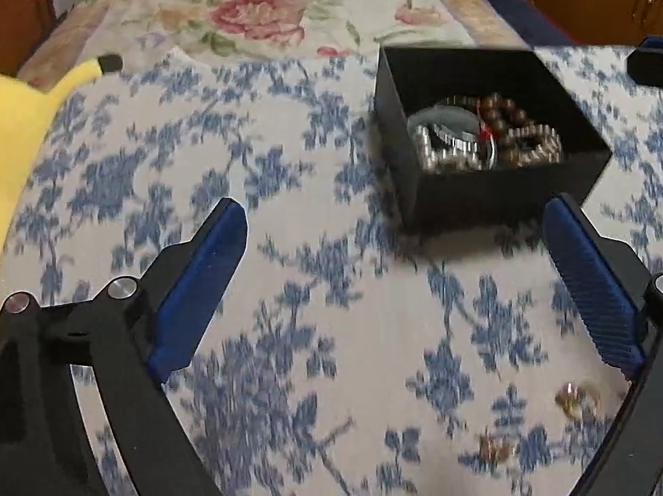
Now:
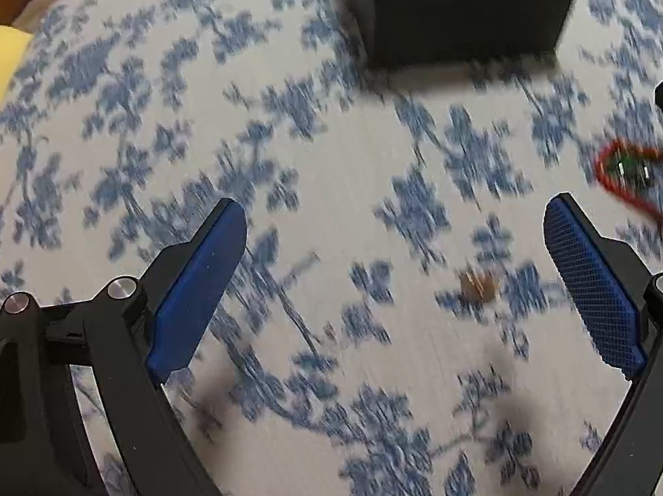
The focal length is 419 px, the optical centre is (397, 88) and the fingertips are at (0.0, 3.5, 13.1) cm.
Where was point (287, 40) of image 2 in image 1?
[320, 188]
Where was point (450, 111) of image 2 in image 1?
[479, 282]
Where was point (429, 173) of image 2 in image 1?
[457, 345]
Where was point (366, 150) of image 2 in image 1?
[399, 321]
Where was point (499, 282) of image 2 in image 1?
[512, 444]
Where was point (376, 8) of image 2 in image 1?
[419, 189]
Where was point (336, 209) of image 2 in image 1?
[371, 377]
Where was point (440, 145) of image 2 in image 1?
[467, 317]
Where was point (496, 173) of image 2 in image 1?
[517, 345]
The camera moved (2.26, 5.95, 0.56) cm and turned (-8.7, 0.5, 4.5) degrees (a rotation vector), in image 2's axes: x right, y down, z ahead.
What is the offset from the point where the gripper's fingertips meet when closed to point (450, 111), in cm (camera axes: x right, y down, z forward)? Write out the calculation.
Same point in image 1: (479, 282)
Lens distortion: too large to triangulate
Estimated depth ≈ 22.6 cm
Right of the camera = (x − centre x) × depth ÷ focal length = (450 − 397) × 22.6 ÷ 419 = 2.9 cm
Down from the camera = (y − centre y) × depth ÷ focal length = (111 − 88) × 22.6 ÷ 419 = 1.2 cm
Offset = (right, down, depth) − fingertips = (2.9, 1.2, 22.6) − (0.0, 3.5, 13.1) = (2.9, -2.3, 9.5) cm
Between the fingers? no
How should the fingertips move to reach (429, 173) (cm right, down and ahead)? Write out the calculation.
Same point in image 1: (457, 345)
Lens distortion: too large to triangulate
Estimated depth ≈ 19.4 cm
Right of the camera = (x − centre x) × depth ÷ focal length = (429 − 397) × 19.4 ÷ 419 = 1.5 cm
Down from the camera = (y − centre y) × depth ÷ focal length = (173 − 88) × 19.4 ÷ 419 = 3.9 cm
Offset = (right, down, depth) − fingertips = (1.5, 3.9, 19.4) − (0.0, 3.5, 13.1) = (1.5, 0.4, 6.3) cm
Between the fingers? no
